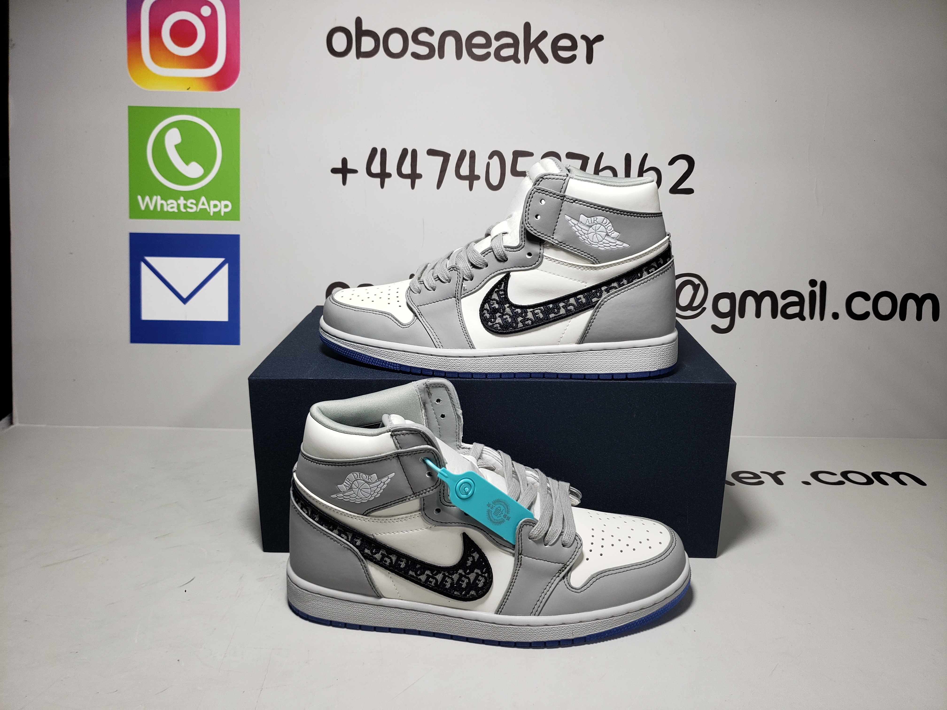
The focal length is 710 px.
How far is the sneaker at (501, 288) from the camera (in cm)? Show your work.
Edge pixels: (323, 306), (676, 306)
Real span parallel to the image plane: about 27.5 cm
Apparent span = 676 - 323 = 353 px
Depth = focal length * real span / apparent span = 710 * 27.5 / 353 = 55.3 cm
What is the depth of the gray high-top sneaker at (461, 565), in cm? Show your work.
Edge pixels: (289, 507), (687, 555)
Real span parallel to the image plane: about 28.0 cm
Apparent span = sqrt((687 - 289)^2 + (555 - 507)^2) = 401 px
Depth = focal length * real span / apparent span = 710 * 28.0 / 401 = 49.6 cm
